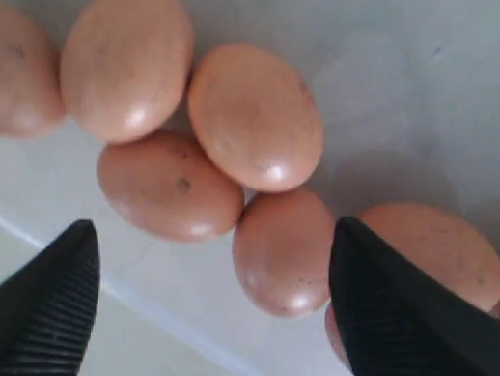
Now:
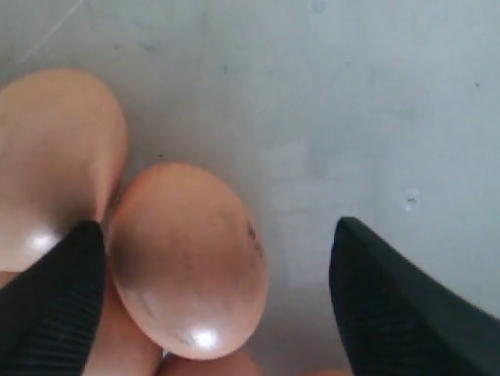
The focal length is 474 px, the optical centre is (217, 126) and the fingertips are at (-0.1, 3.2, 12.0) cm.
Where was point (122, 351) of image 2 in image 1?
[212, 193]
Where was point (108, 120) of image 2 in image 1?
[175, 18]
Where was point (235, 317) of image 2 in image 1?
[300, 145]
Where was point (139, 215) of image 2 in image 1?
[212, 82]
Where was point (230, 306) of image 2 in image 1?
[295, 137]
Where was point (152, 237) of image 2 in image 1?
[225, 94]
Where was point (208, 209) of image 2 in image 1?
[265, 72]
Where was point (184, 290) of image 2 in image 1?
[256, 128]
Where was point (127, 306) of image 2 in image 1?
[212, 156]
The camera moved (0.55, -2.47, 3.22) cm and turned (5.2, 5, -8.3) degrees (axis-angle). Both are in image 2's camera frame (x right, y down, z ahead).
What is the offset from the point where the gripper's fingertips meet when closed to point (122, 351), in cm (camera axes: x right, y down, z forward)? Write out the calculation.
Match in image 1: (212, 193)
Lens distortion: small
Without the rotation = (212, 193) rotated by (-5.2, -5, 8.3) degrees = (157, 233)
Parallax in y = 233 - 351 = -118 px
Pixels from centre = 233 - 126 = 107 px
Depth = (focal length * move down - pixels from centre * move ahead) / parallax = (474 * (-2.47) - 107 * 3.22) / (-118) = (-1170.78 - 344.54) / (-118) = -1515.32 / (-118) = 12.8 cm
Right of the camera = (x - centre x) * depth / focal length = (122 - 217) * 12.8 / 474 = -2.6 cm
Down from the camera = (y - centre y) * depth / focal length = (351 - 126) * 12.8 / 474 = 6.1 cm
From the fingertips = (right, down, depth) - fingertips = (-2.6, 6.1, 12.8) - (-0.1, 3.2, 12.0) = (-2.5, 2.9, 0.8) cm
Is that point where the fingertips would close? no
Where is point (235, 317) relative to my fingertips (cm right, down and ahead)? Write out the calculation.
Match in image 1: (300, 145)
Lens distortion: small
Without the rotation = (300, 145) rotated by (-5.2, -5, 8.3) degrees = (252, 197)
Parallax in y = 197 - 317 = -120 px
Pixels from centre = 197 - 126 = 71 px
Depth = (focal length * move down - pixels from centre * move ahead) / parallax = (474 * (-2.47) - 71 * 3.22) / (-120) = (-1170.78 - 228.62) / (-120) = -1399.4 / (-120) = 11.7 cm
Right of the camera = (x - centre x) * depth / focal length = (235 - 217) * 11.7 / 474 = 0.4 cm
Down from the camera = (y - centre y) * depth / focal length = (317 - 126) * 11.7 / 474 = 4.7 cm
From the fingertips = (right, down, depth) - fingertips = (0.4, 4.7, 11.7) - (-0.1, 3.2, 12.0) = (0.5, 1.5, -0.3) cm
Is that point where the fingertips would close? maybe
